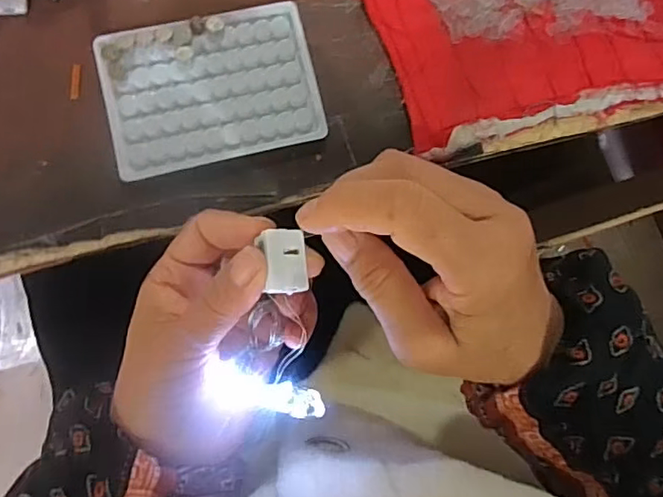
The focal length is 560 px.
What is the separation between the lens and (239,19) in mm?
349

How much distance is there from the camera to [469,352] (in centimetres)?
22.2

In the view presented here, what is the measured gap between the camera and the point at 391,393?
42.6 cm

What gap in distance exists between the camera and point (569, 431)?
25.1 centimetres

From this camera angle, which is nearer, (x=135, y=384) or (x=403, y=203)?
(x=403, y=203)

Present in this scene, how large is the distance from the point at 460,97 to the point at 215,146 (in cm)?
16.4

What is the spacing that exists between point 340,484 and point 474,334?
0.09 metres

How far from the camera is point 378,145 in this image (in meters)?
0.36

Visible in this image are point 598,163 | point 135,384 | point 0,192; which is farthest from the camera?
point 598,163

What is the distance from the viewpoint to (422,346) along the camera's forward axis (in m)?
0.22

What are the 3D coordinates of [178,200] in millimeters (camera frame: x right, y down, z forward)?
(-94, -31, 344)

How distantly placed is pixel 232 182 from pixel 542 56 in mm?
228

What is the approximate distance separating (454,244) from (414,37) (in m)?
0.22

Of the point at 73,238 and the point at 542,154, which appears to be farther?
the point at 542,154

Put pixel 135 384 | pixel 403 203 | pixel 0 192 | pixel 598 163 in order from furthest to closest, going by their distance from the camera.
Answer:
pixel 598 163
pixel 0 192
pixel 135 384
pixel 403 203

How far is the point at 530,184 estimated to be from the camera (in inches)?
40.76

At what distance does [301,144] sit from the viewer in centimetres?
35.3

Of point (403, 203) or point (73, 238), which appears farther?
point (73, 238)

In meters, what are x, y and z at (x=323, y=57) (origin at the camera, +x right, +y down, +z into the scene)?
(-0.005, -0.129, 0.357)

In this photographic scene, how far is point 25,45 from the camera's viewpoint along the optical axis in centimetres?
34.4

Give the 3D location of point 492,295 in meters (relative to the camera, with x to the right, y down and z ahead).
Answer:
(0.060, 0.016, 0.207)

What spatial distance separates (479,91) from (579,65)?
0.248 ft

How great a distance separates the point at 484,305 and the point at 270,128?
0.650ft
